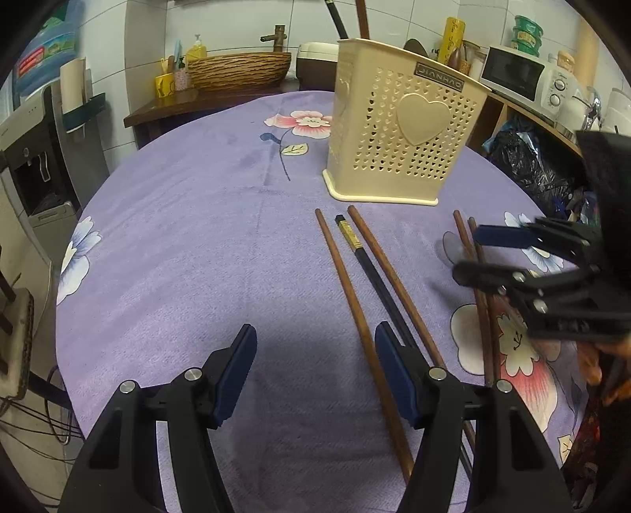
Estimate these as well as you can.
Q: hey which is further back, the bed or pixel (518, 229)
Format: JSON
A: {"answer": null}
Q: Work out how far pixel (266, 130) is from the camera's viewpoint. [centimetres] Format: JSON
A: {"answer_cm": 33.2}
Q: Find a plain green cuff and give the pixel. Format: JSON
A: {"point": null}
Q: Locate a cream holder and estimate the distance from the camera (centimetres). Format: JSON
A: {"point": [398, 130], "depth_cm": 17.5}
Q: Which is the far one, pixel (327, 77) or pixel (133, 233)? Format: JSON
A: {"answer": "pixel (327, 77)"}
